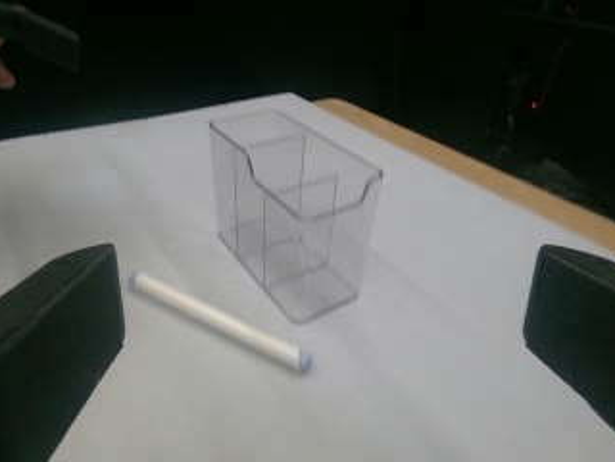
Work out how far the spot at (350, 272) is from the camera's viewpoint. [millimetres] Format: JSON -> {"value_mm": 290}
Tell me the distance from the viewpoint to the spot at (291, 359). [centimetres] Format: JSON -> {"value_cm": 25.0}
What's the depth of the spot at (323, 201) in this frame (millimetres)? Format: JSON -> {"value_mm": 309}
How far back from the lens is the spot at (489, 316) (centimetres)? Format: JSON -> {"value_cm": 31.1}
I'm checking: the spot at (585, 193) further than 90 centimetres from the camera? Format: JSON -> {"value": true}
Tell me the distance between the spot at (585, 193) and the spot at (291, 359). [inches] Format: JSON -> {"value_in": 77.8}
